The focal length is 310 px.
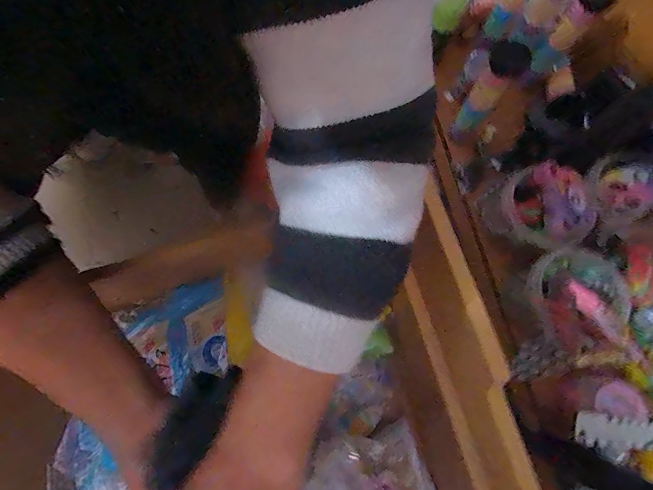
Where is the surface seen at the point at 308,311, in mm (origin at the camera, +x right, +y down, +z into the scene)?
(-11, 40, 187)

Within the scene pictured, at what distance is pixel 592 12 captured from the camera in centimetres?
46.9

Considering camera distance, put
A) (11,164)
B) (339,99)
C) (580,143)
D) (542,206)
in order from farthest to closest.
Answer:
(580,143) > (542,206) > (11,164) > (339,99)

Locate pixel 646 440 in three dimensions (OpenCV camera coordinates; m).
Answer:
(0.420, 0.257, 0.407)

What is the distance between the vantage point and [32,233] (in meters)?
0.29

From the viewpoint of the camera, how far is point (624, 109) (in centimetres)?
48.0

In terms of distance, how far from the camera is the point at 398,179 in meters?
0.18

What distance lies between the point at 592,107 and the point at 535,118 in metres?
0.11

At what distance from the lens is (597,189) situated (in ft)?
1.45

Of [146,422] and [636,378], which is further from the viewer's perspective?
[636,378]

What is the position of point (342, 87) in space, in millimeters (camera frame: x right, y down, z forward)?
(9, -83, 163)

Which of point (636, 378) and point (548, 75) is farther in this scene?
point (548, 75)

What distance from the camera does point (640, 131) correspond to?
0.48 m

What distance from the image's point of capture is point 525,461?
26.4 cm

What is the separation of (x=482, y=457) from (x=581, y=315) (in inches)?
8.74

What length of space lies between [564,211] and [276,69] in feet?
1.44

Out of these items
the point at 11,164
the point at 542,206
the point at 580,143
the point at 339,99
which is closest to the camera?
the point at 339,99

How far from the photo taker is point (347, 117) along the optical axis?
6.75 inches

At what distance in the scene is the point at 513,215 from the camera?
0.44 meters

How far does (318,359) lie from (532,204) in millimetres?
401

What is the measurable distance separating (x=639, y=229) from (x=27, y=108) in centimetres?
70.3

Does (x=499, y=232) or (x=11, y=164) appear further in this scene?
(x=499, y=232)

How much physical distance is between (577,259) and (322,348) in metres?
0.47
